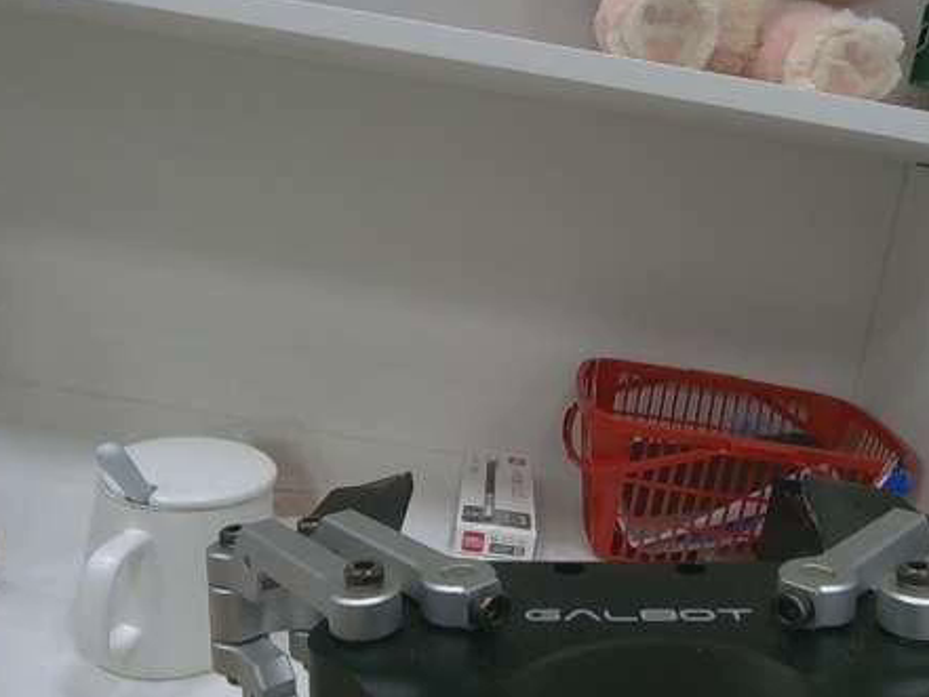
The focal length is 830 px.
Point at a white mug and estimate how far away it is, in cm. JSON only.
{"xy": [142, 611], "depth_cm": 39.3}
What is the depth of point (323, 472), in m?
0.668
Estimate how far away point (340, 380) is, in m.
0.749
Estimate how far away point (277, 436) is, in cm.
72.6
